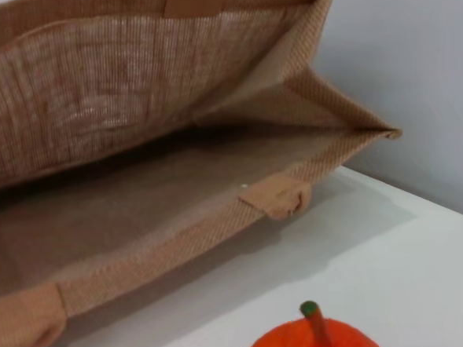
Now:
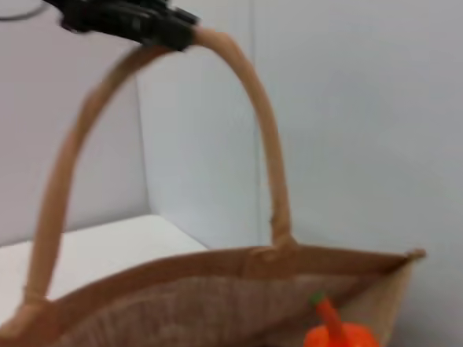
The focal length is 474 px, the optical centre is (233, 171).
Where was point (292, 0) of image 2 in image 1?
out of view
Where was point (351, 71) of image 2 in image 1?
out of view
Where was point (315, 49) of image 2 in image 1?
out of view
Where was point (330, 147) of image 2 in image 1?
out of view
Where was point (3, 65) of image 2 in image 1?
out of view
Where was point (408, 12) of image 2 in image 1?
out of view
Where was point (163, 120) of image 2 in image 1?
out of view
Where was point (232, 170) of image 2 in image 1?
out of view
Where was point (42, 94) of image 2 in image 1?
out of view
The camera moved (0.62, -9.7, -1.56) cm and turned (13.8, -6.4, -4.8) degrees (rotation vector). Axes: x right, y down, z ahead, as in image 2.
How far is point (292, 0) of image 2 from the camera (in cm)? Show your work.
Same point in image 1: out of view, so can't triangulate
Depth by eye ≈ 50.9 cm
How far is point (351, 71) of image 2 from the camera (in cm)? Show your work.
Same point in image 1: out of view, so can't triangulate
Depth by eye ≈ 45.4 cm
